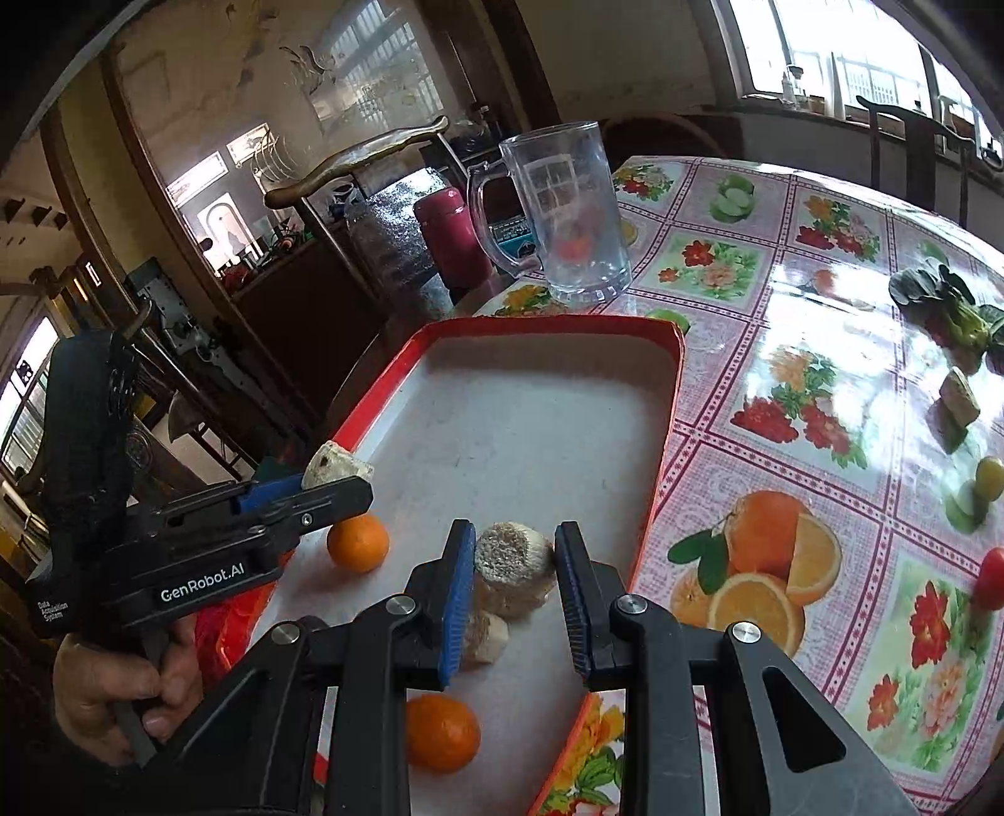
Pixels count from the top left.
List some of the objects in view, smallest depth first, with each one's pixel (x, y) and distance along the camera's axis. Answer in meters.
1. orange fruit: [443, 734], 0.109 m
2. orange fruit: [817, 560], 0.129 m
3. orange fruit: [762, 600], 0.130 m
4. orange fruit: [689, 603], 0.143 m
5. orange fruit: [760, 531], 0.150 m
6. orange fruit: [359, 544], 0.186 m
7. white tray with red rim: [541, 424], 0.237 m
8. clear glass mug: [560, 174], 0.241 m
9. red jar: [443, 216], 0.416 m
10. wooden chair: [623, 137], 1.294 m

